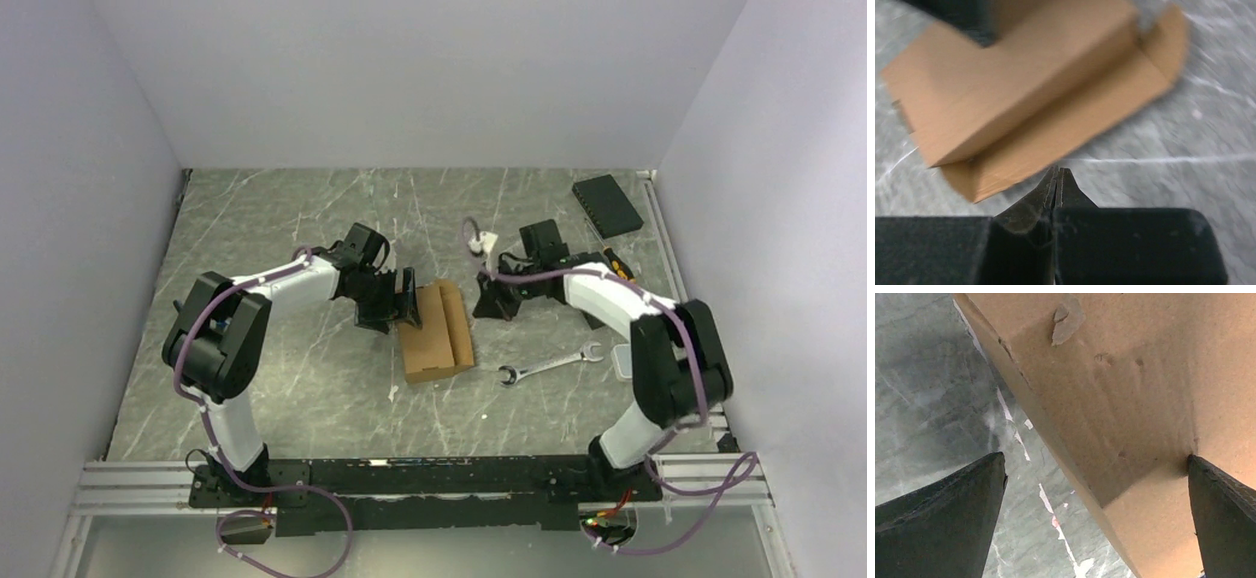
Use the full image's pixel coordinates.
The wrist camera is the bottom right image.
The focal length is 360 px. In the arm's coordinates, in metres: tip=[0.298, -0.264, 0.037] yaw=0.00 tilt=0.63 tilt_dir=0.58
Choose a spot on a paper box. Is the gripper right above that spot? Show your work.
Paper box: at (1149, 359)
Where the gripper would land: (1095, 461)
Offset right in the image ≈ 0.006 m
Offset up in the image ≈ 0.053 m
Image right, in the arm's axes = (cos(yaw), sin(yaw)) = (cos(0.00), sin(0.00)) = (1.000, 0.000)
Image up, in the arm's axes = (-sin(yaw), cos(yaw)) = (0.000, 1.000)
Move = offset right · image right + offset up · image up = 0.006 · (1.000, 0.000) + 0.053 · (0.000, 1.000) = (0.006, 0.053) m
Target = tip + move = (0.298, -0.264) + (0.006, 0.053) = (0.304, -0.211) m
Length of the move = √(0.006² + 0.053²) = 0.053 m
Lined up (within 0.02 m)? 0.053 ≥ 0.02, so no
